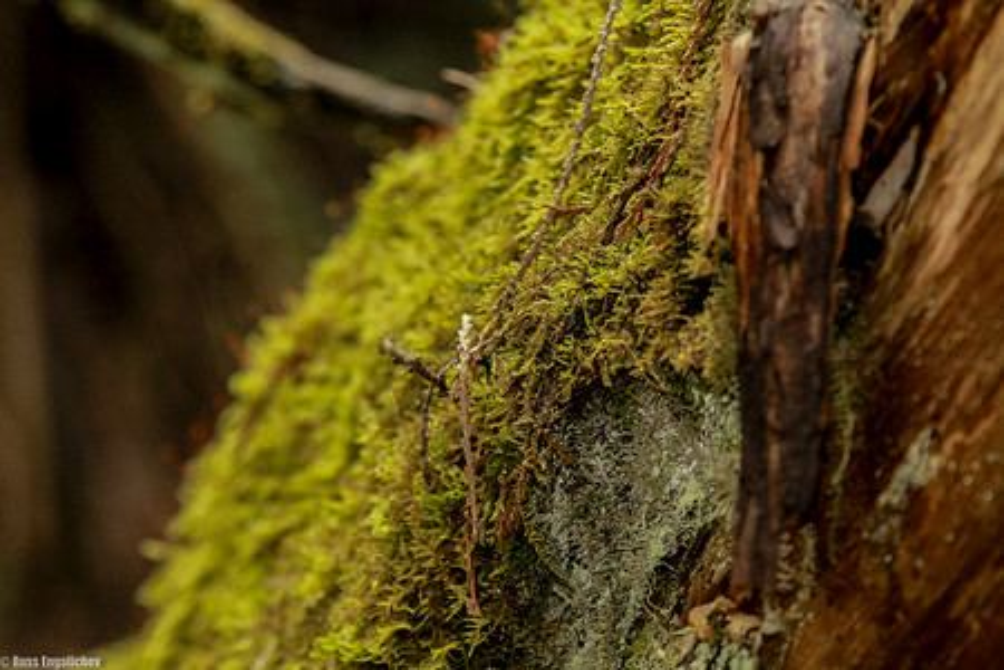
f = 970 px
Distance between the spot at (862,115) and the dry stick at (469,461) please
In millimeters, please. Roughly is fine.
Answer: 120 mm
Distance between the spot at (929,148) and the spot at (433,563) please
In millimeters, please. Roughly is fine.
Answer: 154 mm
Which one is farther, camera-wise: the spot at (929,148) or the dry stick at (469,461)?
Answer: the dry stick at (469,461)
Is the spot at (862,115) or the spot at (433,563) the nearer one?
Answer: the spot at (862,115)
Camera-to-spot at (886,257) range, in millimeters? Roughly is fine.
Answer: 201 mm
